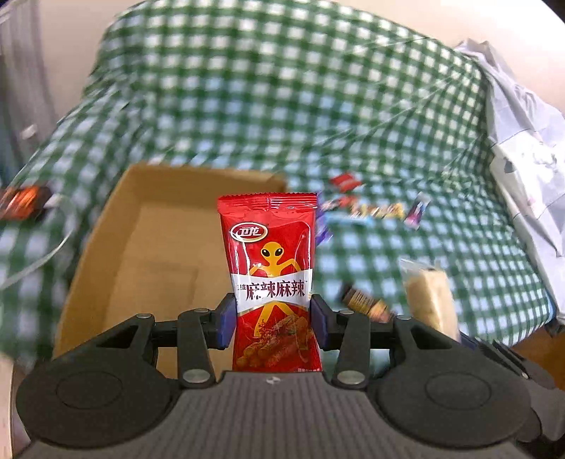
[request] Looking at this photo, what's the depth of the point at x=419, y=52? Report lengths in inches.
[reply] ~21.5in
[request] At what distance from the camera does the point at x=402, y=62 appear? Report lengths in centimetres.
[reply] ~56.9cm
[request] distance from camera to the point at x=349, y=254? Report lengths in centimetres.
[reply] ~51.6cm
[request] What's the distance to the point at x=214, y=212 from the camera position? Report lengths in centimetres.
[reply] ~49.5cm
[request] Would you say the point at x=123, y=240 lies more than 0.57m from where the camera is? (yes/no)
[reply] no
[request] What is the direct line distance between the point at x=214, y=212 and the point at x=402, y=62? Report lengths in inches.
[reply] ~26.3in
